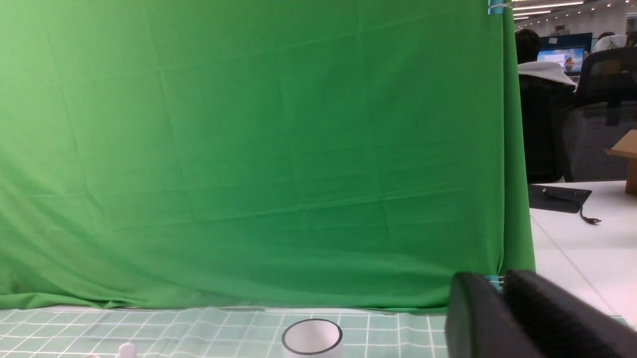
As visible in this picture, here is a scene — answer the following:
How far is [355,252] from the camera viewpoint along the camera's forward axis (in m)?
0.751

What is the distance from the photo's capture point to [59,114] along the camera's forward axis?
30.35 inches

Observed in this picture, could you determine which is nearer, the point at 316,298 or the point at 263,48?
the point at 263,48

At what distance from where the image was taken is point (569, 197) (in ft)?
4.025

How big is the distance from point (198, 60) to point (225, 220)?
26.4 centimetres

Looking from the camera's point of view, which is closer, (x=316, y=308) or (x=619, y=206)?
(x=316, y=308)

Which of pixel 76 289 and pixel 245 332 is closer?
pixel 245 332

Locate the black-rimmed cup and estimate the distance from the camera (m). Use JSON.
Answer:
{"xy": [312, 338], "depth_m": 0.581}

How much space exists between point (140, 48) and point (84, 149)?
20.8 centimetres

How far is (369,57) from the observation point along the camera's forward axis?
65.6 centimetres

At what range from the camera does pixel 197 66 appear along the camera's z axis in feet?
2.306

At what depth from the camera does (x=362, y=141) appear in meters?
0.695

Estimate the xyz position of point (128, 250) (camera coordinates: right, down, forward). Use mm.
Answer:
(-359, 115, 816)

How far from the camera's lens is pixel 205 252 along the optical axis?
793 millimetres

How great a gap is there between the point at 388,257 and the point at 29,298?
0.678 metres

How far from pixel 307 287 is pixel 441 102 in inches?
14.79

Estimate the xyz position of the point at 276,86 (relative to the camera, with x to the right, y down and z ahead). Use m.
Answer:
(-0.078, -0.155, 0.691)

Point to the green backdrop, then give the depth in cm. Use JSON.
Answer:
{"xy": [249, 149], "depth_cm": 73.0}

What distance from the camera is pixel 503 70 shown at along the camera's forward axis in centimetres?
63.8
